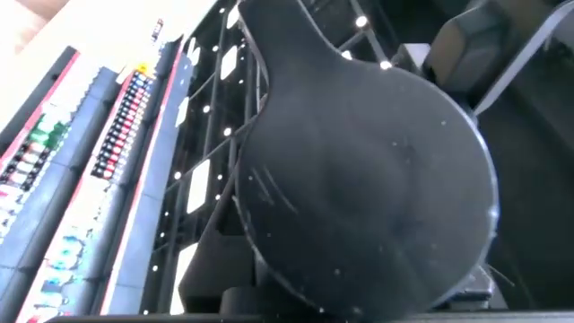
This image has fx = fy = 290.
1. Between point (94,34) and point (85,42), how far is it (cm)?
3.7 centimeters
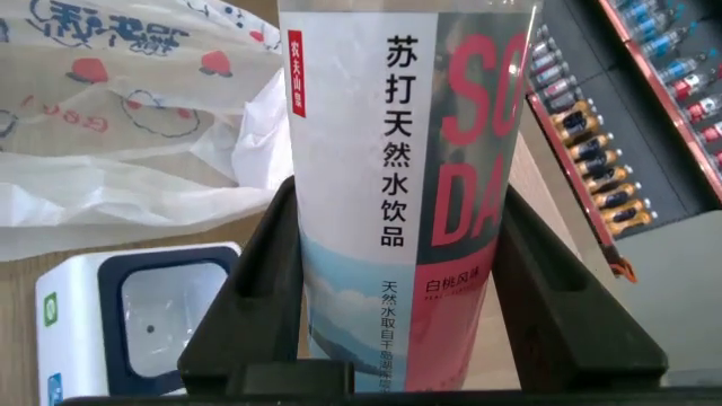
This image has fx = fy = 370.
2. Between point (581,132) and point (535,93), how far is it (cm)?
30.5 centimeters
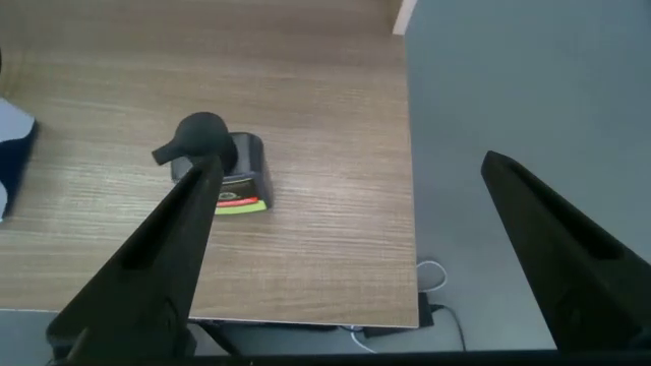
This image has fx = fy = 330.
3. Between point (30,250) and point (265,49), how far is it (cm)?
31.2 centimeters
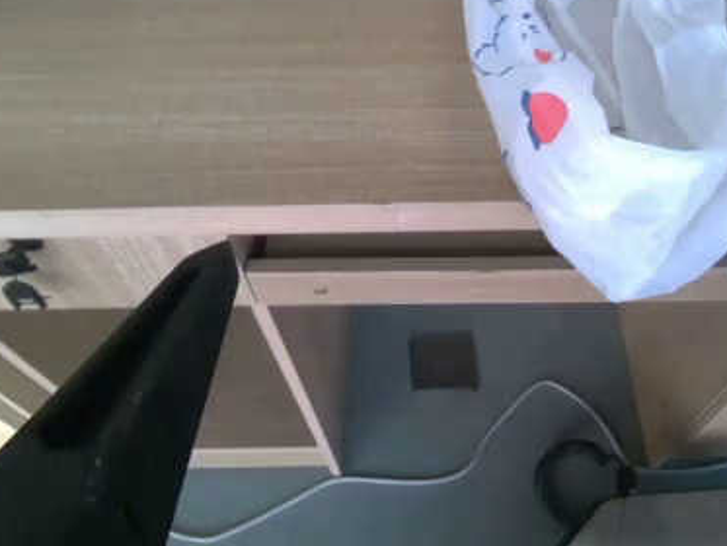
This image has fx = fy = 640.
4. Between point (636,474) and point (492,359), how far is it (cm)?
29.6 centimeters
